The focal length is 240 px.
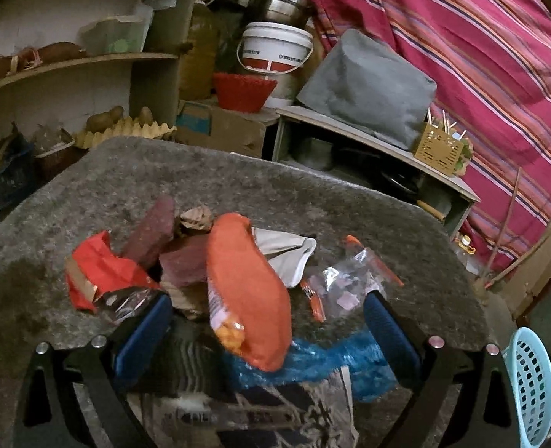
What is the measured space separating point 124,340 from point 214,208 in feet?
0.792

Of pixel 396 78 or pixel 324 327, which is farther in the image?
pixel 396 78

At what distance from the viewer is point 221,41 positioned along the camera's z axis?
806 mm

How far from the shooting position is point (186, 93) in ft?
2.397

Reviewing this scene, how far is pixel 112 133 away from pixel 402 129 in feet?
3.171

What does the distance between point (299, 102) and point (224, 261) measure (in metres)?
0.953

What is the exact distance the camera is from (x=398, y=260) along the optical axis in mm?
286

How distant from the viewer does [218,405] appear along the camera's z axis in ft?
0.253

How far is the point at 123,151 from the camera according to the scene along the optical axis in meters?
0.359

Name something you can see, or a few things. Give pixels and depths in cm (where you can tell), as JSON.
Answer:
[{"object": "orange snack bag", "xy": [247, 290], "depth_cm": 12.8}, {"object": "clear packet", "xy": [346, 282]}, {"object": "light blue basket", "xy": [532, 389]}, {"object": "blue plastic bag", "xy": [327, 362], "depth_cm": 12.3}, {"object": "red wrapper", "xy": [98, 275], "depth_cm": 11.0}]

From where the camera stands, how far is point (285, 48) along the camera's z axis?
0.730m

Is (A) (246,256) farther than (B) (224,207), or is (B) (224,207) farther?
(B) (224,207)

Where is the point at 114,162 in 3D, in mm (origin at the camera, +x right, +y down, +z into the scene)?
(-276, -106, 325)

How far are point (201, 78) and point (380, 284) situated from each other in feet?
3.081

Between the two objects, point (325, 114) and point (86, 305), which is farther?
point (325, 114)

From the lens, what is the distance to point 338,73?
0.721m

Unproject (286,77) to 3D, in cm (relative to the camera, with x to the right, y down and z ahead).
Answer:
(5.0, -59.3, 81.6)

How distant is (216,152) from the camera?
0.396m
